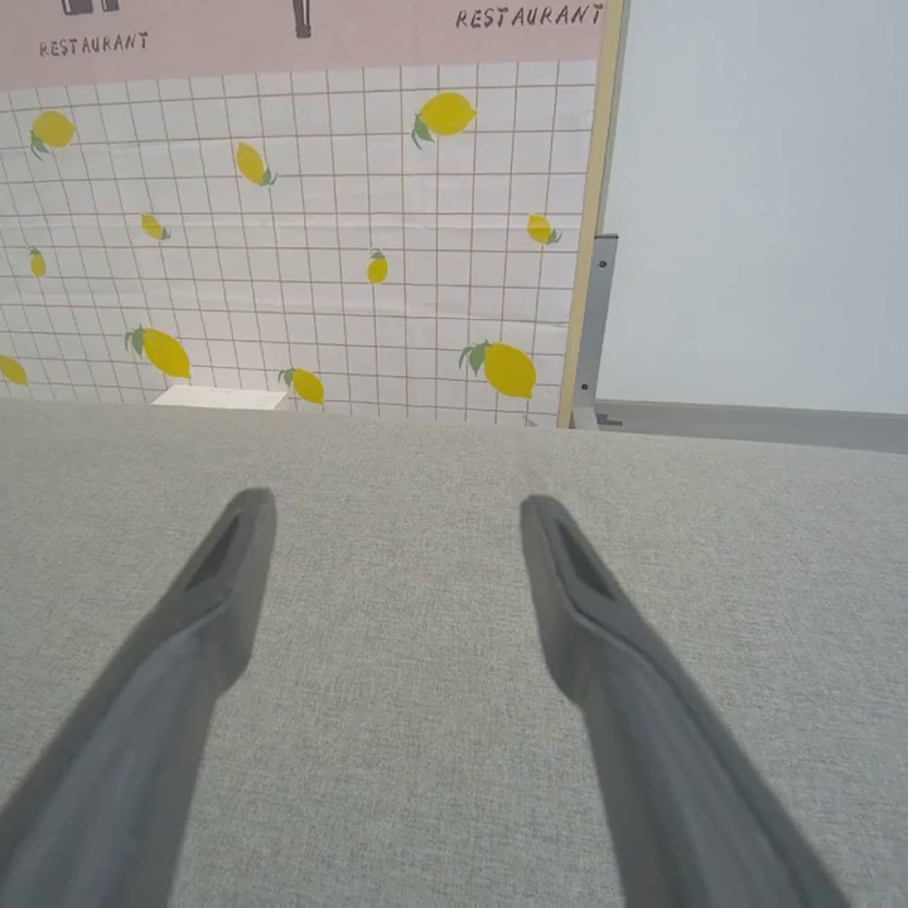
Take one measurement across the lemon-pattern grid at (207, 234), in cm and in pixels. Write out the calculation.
Actual size ≈ 46.2 cm
Edges: (204, 78), (210, 385)
Size in pixels = √((210 - 204)² + (385 - 78)²) = 307 px
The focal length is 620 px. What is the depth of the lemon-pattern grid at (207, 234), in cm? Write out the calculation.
Distance = focal length · actual size / size in pixels = 620 · 46.2 / 307 = 93.3 cm
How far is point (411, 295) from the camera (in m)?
0.937
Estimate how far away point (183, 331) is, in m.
1.046
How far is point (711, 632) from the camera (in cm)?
28.8
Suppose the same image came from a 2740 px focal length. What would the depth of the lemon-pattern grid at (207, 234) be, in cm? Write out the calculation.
Distance = focal length · actual size / size in pixels = 2740 · 46.2 / 307 = 412.3 cm
